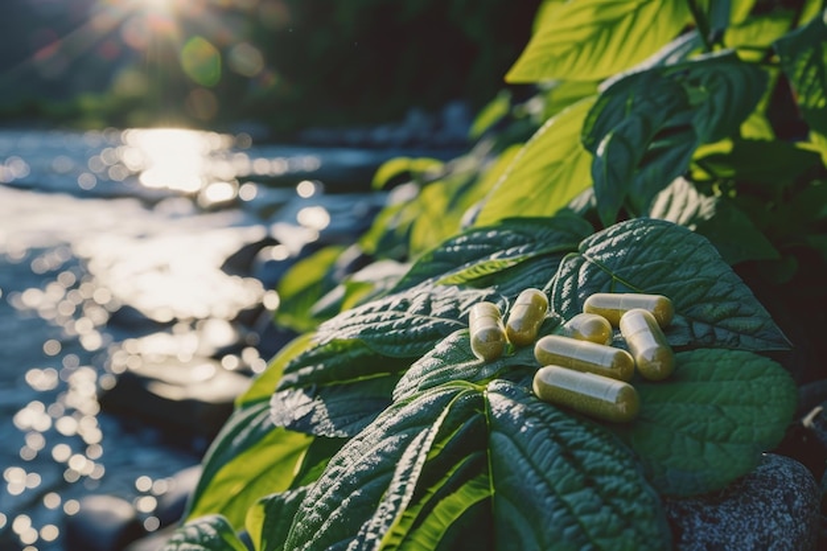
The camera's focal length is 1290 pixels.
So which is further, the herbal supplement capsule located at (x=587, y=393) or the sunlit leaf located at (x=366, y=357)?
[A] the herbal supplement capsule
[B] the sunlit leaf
[B] the sunlit leaf

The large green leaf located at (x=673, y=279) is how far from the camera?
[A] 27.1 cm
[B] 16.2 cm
[A] 27.1 cm

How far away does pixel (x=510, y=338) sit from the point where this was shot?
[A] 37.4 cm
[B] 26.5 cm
[B] 26.5 cm

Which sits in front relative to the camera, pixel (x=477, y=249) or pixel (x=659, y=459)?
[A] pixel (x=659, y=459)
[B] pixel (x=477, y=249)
[A] pixel (x=659, y=459)

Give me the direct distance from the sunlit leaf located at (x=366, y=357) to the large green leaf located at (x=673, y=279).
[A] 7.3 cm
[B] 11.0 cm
[A] 7.3 cm

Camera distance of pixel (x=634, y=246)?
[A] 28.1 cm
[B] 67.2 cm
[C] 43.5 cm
[A] 28.1 cm

